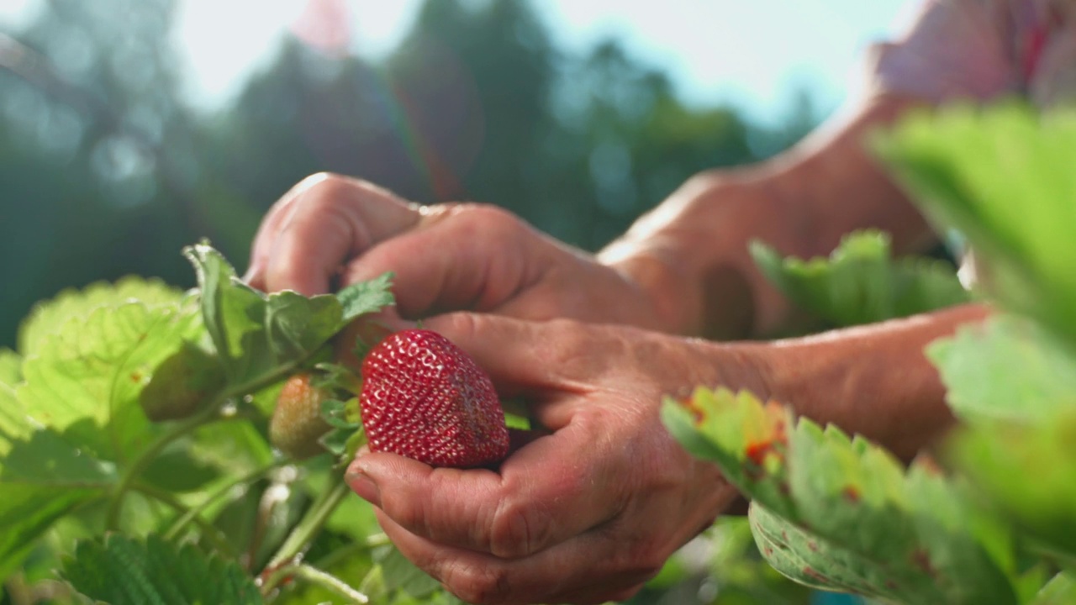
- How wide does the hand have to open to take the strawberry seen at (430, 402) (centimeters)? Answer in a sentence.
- From the image, the width of the strawberry seen at (430, 402) is estimated at 4.0 cm.
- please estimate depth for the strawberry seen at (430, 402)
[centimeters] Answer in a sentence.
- The distance from the camera to the strawberry seen at (430, 402) is 33.9 cm.
